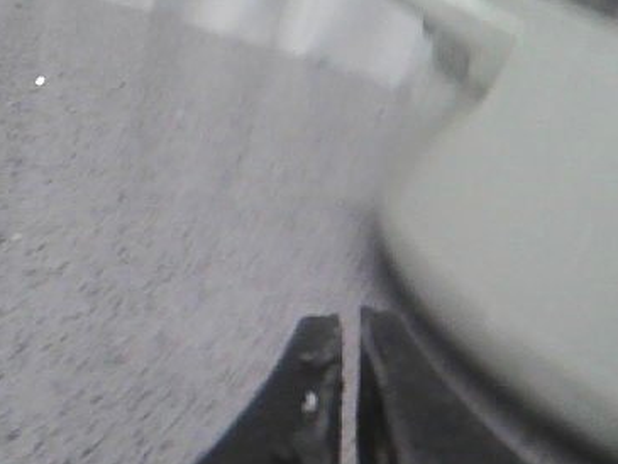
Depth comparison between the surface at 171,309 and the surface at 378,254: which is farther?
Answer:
The surface at 378,254
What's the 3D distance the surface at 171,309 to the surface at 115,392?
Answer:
5 cm
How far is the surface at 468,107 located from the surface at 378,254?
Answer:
11 cm
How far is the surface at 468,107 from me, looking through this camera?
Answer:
30 cm
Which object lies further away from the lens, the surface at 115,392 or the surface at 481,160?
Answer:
The surface at 481,160
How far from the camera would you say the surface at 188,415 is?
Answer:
25 cm
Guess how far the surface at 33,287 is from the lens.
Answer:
28 cm
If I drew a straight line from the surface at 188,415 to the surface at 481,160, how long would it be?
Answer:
13 cm
